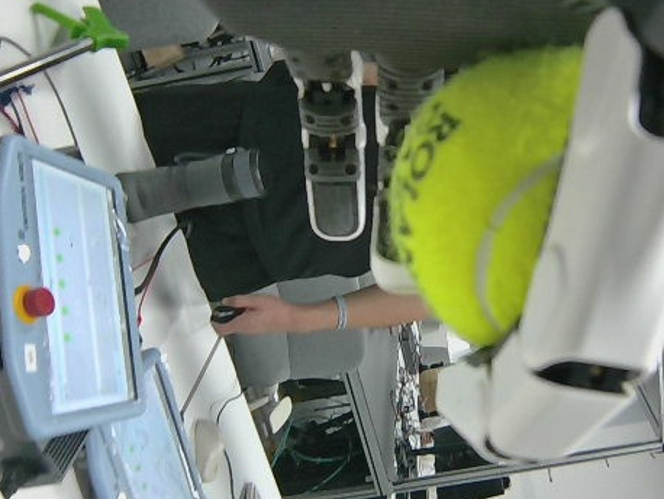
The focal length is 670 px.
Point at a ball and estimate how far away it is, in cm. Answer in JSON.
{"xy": [484, 208], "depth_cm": 9.7}
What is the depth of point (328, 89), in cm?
18.4
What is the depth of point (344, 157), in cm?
20.8
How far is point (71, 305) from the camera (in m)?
0.660
